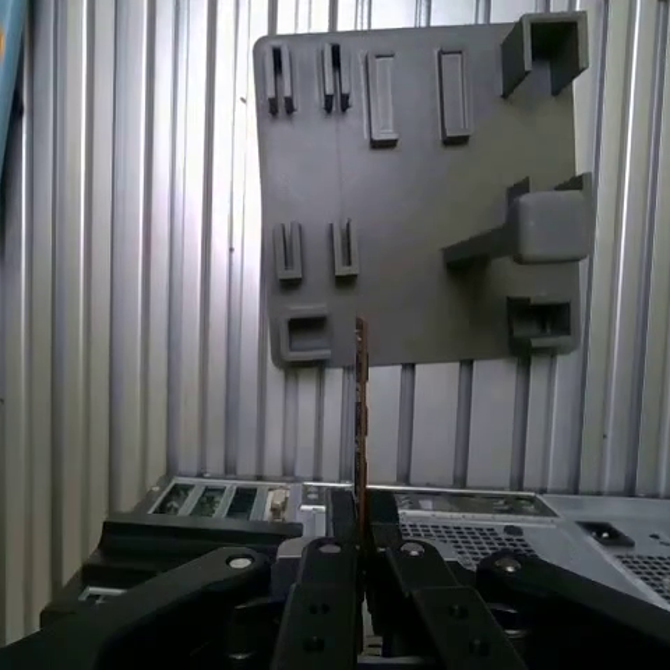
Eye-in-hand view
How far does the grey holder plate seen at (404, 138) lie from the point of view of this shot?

14.0 in

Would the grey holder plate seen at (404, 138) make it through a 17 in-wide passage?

yes

